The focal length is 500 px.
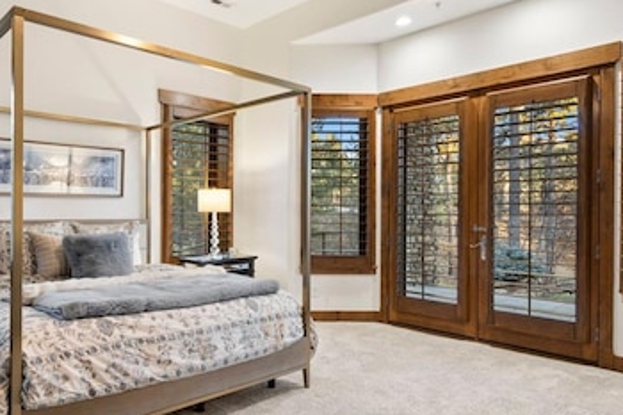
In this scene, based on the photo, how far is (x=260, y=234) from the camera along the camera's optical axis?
5.60m

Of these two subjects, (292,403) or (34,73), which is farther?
(34,73)

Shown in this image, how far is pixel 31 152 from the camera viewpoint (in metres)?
3.88

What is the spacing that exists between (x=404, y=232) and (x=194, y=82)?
2.69 m

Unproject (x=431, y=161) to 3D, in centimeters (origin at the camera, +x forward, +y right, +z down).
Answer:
(526, 110, -44)

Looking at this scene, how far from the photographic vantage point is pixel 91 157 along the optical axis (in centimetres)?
435

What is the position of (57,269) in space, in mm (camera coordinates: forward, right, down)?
(3400, -1856, 458)

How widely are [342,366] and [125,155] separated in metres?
2.74

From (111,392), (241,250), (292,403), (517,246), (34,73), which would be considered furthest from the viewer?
(241,250)

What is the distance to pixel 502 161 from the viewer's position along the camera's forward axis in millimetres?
4809

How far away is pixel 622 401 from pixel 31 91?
15.7ft

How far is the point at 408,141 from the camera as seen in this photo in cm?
543

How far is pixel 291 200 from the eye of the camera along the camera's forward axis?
543 cm

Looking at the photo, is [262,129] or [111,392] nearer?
[111,392]

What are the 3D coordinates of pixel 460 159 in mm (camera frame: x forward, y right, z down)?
(5063, 1309, -436)

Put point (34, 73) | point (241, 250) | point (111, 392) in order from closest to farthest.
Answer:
point (111, 392) → point (34, 73) → point (241, 250)

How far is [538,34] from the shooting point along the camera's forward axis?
469 centimetres

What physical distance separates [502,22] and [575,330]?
8.67 feet

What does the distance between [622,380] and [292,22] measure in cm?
418

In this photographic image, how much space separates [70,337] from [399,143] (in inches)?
160

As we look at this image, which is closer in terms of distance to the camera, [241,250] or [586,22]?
[586,22]

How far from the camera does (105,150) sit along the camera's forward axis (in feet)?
14.6

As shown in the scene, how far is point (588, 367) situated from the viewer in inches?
170
